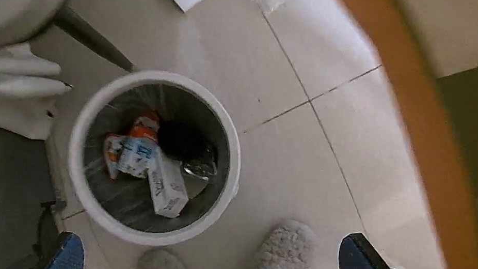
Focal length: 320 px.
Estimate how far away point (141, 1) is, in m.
0.71
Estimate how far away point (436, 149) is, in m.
0.15
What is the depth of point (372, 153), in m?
0.68
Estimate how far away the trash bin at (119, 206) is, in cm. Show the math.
Physical size ≈ 25.1 cm
Edges: (154, 71), (154, 246)
Size in the image = 246 − 71 = 175 px
Depth = focal length × physical size / size in the image = 320 × 25.1 / 175 = 45.9 cm
